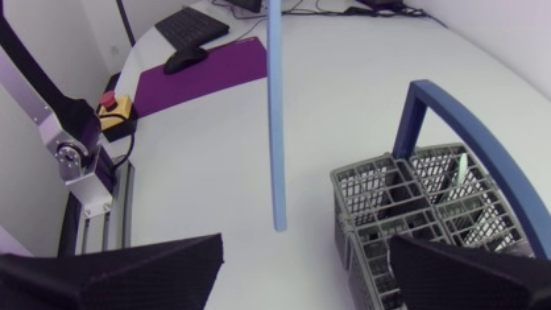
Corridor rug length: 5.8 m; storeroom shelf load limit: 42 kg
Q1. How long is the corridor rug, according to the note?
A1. 5.8 m

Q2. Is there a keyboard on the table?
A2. Yes, there is.

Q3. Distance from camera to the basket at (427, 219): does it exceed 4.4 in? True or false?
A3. true

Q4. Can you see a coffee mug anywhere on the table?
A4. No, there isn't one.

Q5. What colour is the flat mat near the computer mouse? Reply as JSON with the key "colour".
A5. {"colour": "purple"}

